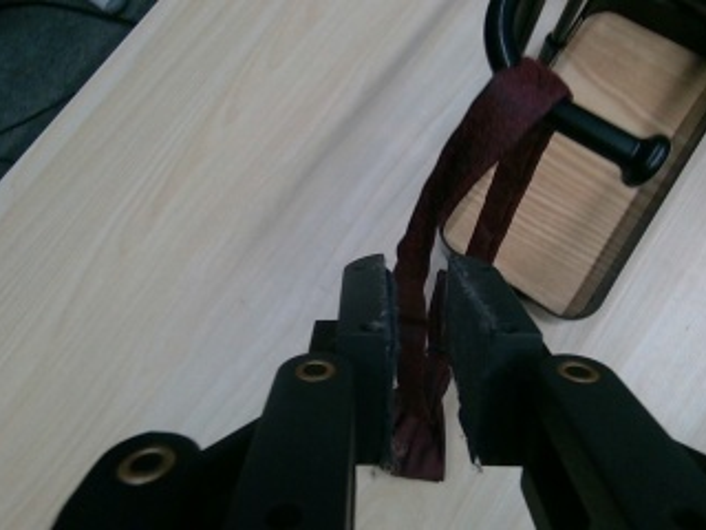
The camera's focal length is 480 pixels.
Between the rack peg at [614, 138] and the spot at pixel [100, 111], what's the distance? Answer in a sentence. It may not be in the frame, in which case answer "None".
The rack peg at [614, 138] and the spot at pixel [100, 111] are 0.360 m apart.
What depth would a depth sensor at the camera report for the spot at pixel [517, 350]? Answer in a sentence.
The distance between the camera and the spot at pixel [517, 350] comes out to 0.075 m.
